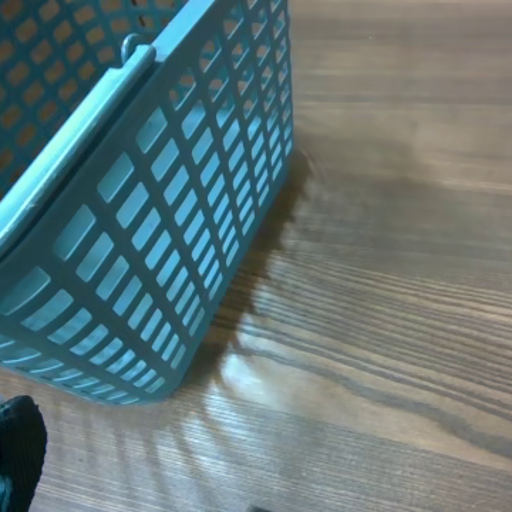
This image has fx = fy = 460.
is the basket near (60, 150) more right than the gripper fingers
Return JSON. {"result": false}
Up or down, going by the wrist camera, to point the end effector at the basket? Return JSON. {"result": "up"}
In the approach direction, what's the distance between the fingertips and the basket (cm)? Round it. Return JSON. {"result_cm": 11}
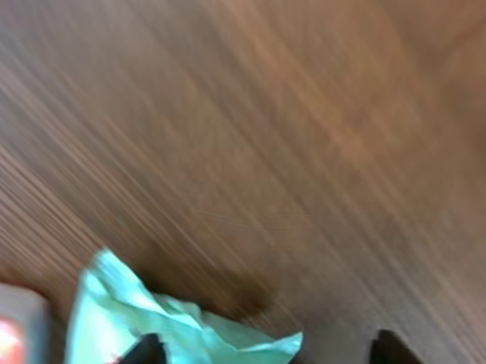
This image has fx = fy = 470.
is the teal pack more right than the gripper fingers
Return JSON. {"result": false}
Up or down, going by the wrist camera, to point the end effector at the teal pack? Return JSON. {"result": "down"}
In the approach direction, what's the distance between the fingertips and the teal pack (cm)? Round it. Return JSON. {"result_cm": 5}
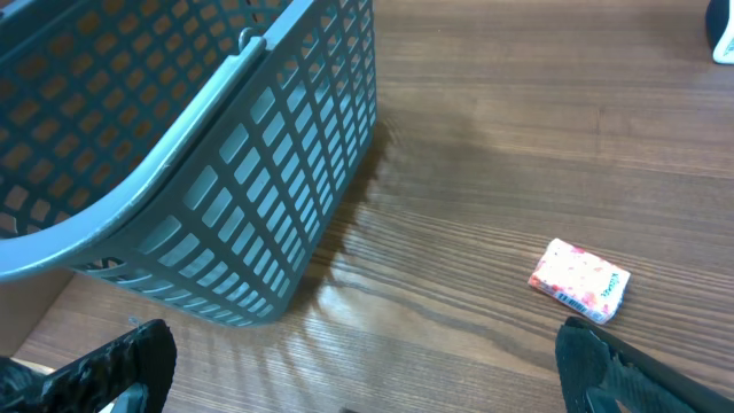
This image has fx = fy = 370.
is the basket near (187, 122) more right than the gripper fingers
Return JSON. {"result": false}
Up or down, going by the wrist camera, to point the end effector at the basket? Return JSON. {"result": "up"}
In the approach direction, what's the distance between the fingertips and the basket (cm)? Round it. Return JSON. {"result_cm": 11}
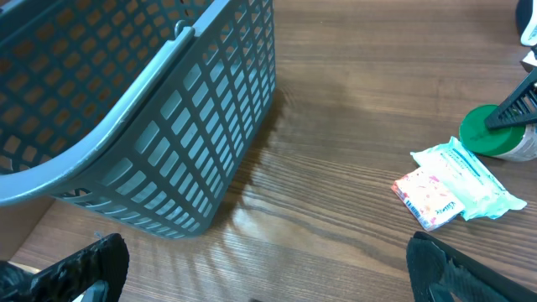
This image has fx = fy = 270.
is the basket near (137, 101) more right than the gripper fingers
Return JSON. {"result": false}
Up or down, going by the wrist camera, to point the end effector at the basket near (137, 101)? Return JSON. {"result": "up"}
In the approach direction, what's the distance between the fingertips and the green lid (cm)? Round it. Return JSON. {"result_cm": 25}
